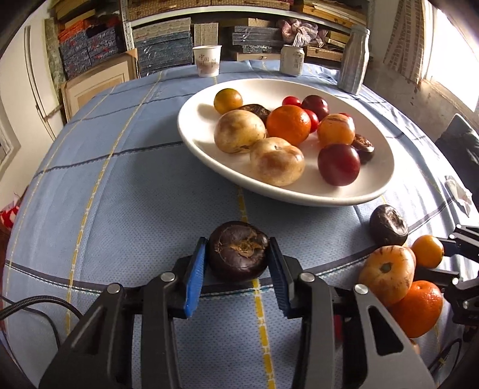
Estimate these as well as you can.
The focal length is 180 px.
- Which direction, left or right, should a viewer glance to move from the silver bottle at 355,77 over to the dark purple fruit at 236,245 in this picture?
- Left
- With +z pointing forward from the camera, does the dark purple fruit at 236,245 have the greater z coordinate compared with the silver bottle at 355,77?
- No
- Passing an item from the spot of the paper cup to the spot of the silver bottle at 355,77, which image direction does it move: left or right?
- Right
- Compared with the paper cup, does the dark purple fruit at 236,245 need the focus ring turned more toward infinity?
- No
